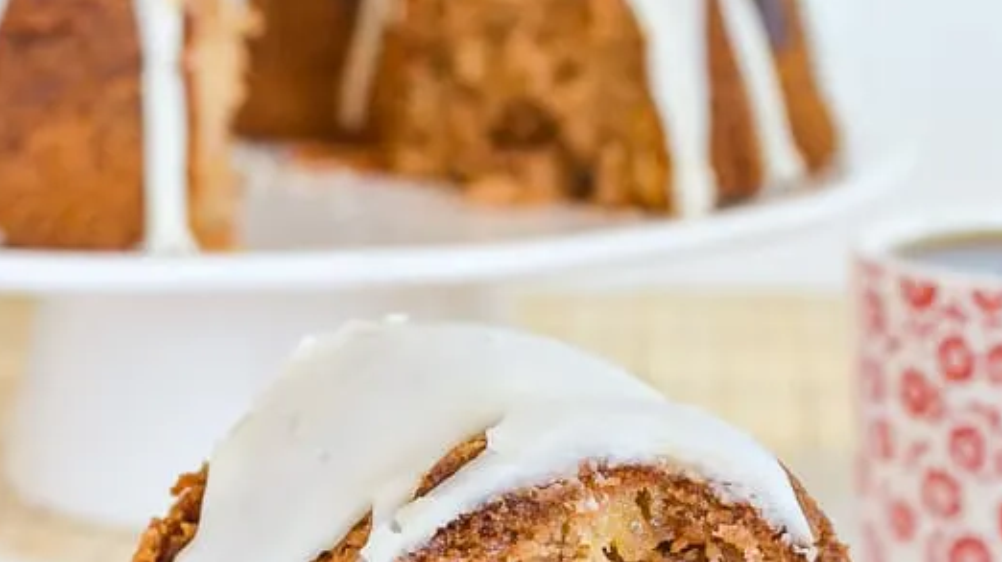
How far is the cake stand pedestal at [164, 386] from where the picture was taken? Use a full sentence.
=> The cake stand pedestal at [164, 386] sits 30.1 in from the camera.
